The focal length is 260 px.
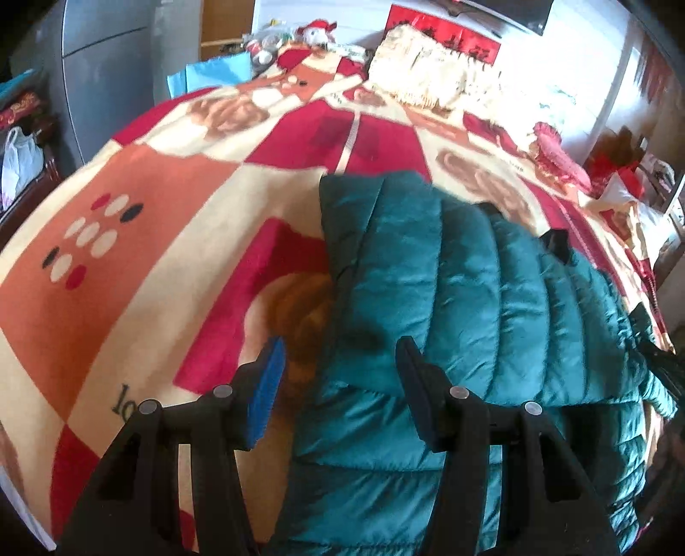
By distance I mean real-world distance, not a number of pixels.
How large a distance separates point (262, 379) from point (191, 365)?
0.302 feet

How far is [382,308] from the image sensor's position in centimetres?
14.5

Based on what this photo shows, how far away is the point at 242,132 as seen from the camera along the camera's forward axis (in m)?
0.340

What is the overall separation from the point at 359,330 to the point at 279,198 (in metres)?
0.179

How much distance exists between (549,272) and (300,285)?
0.200 meters

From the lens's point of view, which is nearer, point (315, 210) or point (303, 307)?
point (303, 307)

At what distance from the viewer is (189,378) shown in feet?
0.461

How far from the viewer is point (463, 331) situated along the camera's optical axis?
5.26 inches

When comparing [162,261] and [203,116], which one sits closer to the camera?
[162,261]

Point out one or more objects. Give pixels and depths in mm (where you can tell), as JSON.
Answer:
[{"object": "cream pillow", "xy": [433, 81], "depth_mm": 713}, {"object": "grey cabinet", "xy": [99, 64]}, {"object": "dark green quilted puffer jacket", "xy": [471, 299]}, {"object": "red cushion", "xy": [556, 149]}]

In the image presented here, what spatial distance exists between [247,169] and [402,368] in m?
0.291

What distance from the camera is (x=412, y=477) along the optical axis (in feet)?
0.348

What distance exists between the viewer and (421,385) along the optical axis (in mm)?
83

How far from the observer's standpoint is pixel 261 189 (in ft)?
0.888

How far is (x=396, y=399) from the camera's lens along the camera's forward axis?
130mm

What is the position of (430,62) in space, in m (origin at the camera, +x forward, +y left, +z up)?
(0.681, -0.340, 0.801)

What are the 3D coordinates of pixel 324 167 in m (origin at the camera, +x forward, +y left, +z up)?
(0.301, 0.017, 0.136)

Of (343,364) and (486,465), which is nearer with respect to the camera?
(486,465)
